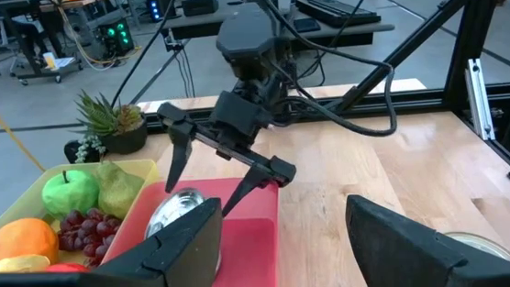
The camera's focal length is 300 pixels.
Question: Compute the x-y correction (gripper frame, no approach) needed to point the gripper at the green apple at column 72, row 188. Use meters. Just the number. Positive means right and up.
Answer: (-0.273, -0.134)

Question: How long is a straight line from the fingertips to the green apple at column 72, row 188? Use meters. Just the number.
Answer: 0.415

